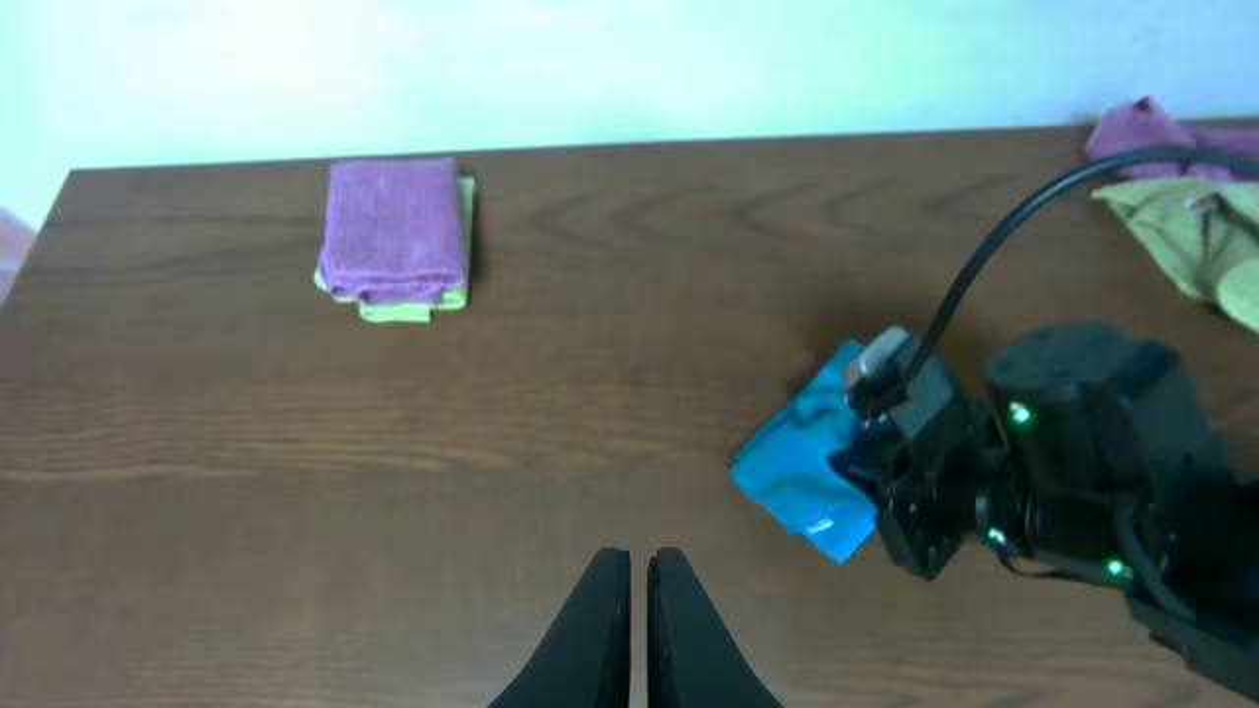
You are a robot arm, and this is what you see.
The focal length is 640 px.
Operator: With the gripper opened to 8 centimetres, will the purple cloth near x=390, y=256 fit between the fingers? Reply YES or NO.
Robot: NO
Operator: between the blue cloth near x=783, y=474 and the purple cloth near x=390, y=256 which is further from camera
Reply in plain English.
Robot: The purple cloth, it's more distant.
